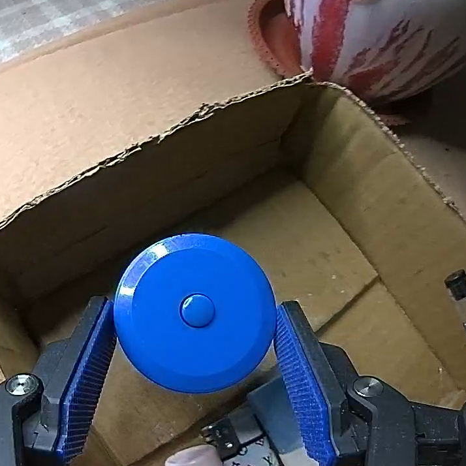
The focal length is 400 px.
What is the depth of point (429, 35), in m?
0.165
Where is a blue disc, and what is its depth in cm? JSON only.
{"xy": [194, 309], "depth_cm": 11.4}
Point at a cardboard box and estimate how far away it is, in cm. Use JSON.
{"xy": [288, 170], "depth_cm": 21.0}
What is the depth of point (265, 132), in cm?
17.9
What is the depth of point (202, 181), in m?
0.174
